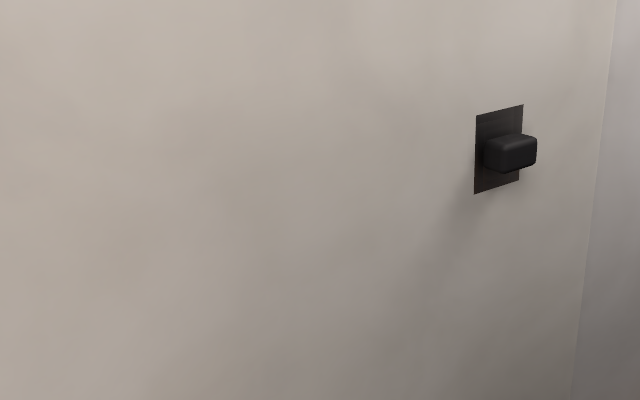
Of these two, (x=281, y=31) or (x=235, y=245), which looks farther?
(x=235, y=245)

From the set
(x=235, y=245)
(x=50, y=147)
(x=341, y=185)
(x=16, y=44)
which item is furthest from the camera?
(x=341, y=185)

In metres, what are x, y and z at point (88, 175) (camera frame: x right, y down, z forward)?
(-0.258, -0.027, 0.618)

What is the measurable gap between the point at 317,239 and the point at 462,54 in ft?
1.149

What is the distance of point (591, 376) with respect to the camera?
134.4 centimetres

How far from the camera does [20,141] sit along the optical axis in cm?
57.5

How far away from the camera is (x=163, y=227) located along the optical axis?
2.226ft

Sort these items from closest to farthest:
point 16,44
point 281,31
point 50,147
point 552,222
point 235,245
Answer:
point 16,44
point 50,147
point 281,31
point 235,245
point 552,222

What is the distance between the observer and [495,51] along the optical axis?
0.856m

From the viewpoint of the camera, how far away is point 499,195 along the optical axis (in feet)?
3.146

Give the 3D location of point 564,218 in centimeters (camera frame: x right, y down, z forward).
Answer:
(47.2, 3.6, 106.9)

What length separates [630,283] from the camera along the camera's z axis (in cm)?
130.3

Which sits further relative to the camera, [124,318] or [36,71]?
[124,318]

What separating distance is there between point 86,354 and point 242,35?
1.414 ft

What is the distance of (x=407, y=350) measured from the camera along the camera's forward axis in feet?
3.157

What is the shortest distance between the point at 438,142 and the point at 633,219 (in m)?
0.646

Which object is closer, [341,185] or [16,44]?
[16,44]

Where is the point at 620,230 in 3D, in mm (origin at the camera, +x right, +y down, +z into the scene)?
(659, 67, 1215)

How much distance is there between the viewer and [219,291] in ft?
2.441

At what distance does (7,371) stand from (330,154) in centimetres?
47.4

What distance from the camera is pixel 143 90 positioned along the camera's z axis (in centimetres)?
61.9

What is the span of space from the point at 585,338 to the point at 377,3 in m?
0.961

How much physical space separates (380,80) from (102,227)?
41.0 centimetres
